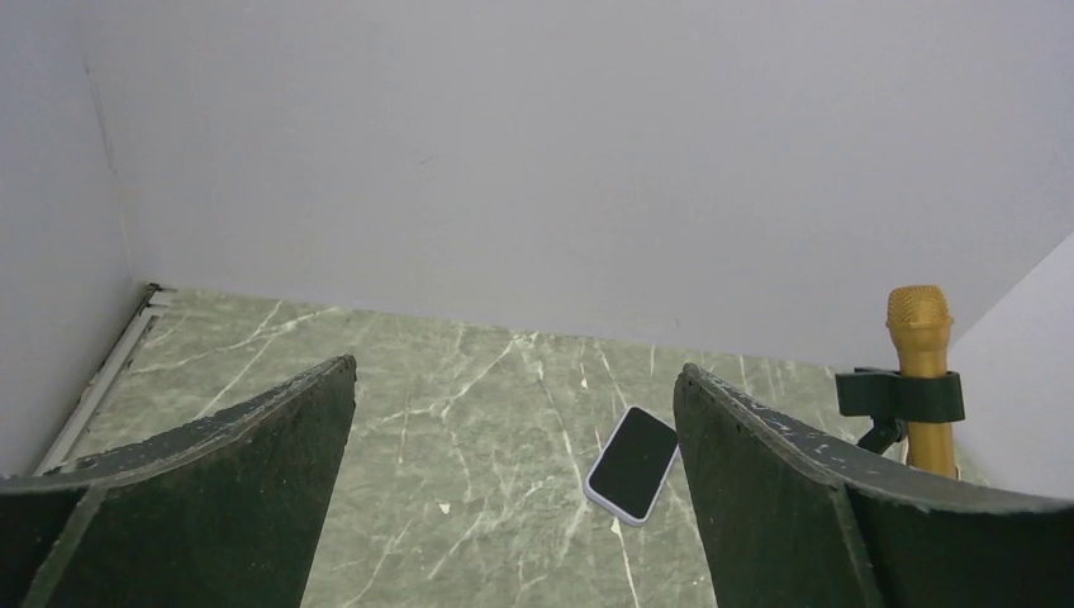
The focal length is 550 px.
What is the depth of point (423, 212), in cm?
63.8
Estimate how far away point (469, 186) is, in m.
0.622
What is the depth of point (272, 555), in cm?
10.3
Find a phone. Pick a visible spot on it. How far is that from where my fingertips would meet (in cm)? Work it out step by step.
Where the fingertips would meet: at (513, 371), depth ~ 14.9 cm
Phone: at (628, 474), depth ~ 60.6 cm
Forward = object depth - fingertip depth = 60.6 - 14.9 = 45.7 cm
Right of the fingertips ~ 11.0 cm
Down from the fingertips ~ 16.8 cm
Total distance = sqrt(forward**2 + right**2 + down**2) = sqrt(45.7**2 + 11.0**2 + 16.8**2) = 49.9 cm
